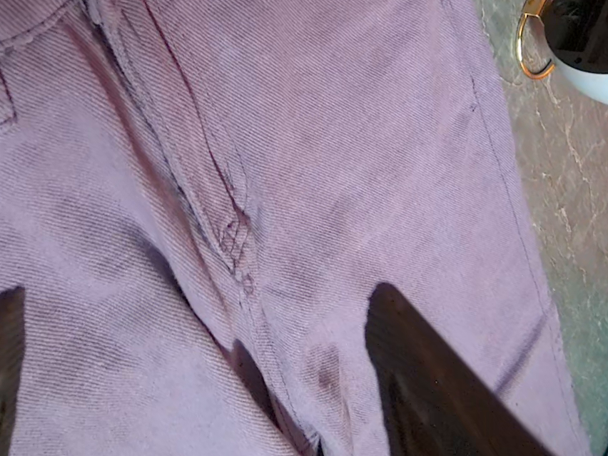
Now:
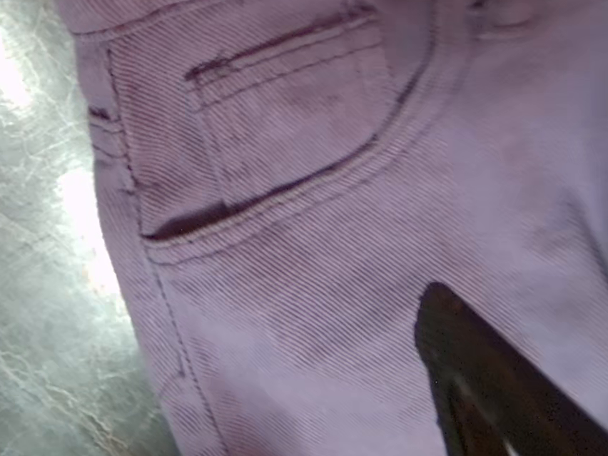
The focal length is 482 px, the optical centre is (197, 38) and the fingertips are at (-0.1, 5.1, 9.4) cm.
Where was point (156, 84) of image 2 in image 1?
out of view
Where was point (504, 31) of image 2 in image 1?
out of view
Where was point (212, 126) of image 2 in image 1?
out of view
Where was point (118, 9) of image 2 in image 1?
out of view
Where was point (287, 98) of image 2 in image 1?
out of view
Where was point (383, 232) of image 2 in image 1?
out of view
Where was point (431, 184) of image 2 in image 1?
[2, 257]
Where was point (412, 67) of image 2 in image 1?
out of view
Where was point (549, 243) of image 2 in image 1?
[115, 268]
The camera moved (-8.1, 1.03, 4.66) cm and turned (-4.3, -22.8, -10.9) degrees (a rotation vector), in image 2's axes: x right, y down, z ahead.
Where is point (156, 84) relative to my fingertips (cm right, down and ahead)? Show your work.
Same point in image 1: out of view, so can't triangulate
Estimated depth ≈ 13.4 cm
Right of the camera = (x − centre x) × depth ÷ focal length = (156 − 197) × 13.4 ÷ 482 = -1.1 cm
Down from the camera = (y − centre y) × depth ÷ focal length = (84 − 38) × 13.4 ÷ 482 = 1.3 cm
Offset = (right, down, depth) − fingertips = (-1.1, 1.3, 13.4) − (-0.1, 5.1, 9.4) = (-1.0, -3.8, 4.0) cm
Between the fingers? no
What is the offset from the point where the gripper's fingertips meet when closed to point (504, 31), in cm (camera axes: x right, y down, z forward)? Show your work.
Same point in image 1: out of view, so can't triangulate
Estimated depth ≈ 13.0 cm
Right of the camera = (x − centre x) × depth ÷ focal length = (504 − 197) × 13.0 ÷ 482 = 8.3 cm
Down from the camera = (y − centre y) × depth ÷ focal length = (31 − 38) × 13.0 ÷ 482 = -0.2 cm
Offset = (right, down, depth) − fingertips = (8.3, -0.2, 13.0) − (-0.1, 5.1, 9.4) = (8.4, -5.3, 3.6) cm
Between the fingers? no
